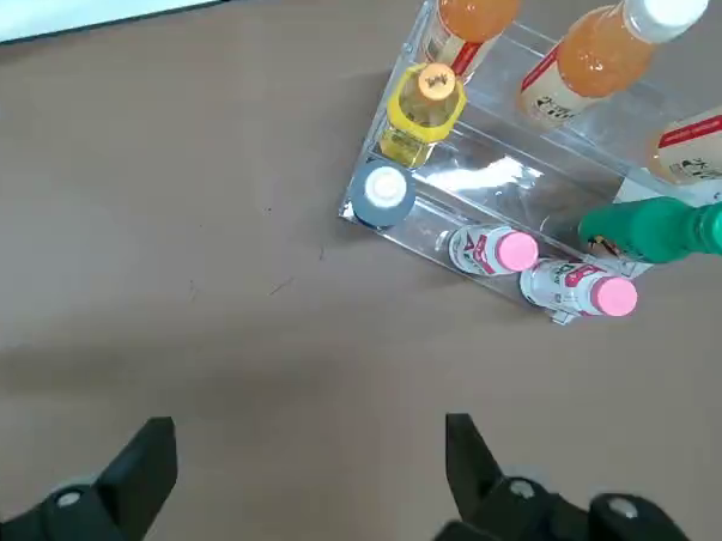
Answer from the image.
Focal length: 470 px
After turning the picture upside down, would the small yellow bottle at x=425, y=104 end up nearer the bottom edge than the green bottle at x=656, y=230?
yes
If you rotated the image a half turn, which side of the green bottle at x=656, y=230 would the small yellow bottle at x=425, y=104 be on, left or right?
right
If a finger tracing straight across the picture must touch the orange cap at x=436, y=77 before the green bottle at x=656, y=230, does it start from the right or left?
left
Would a sideways shift to the camera's right take the gripper toward or away from the small yellow bottle at x=425, y=104?
toward
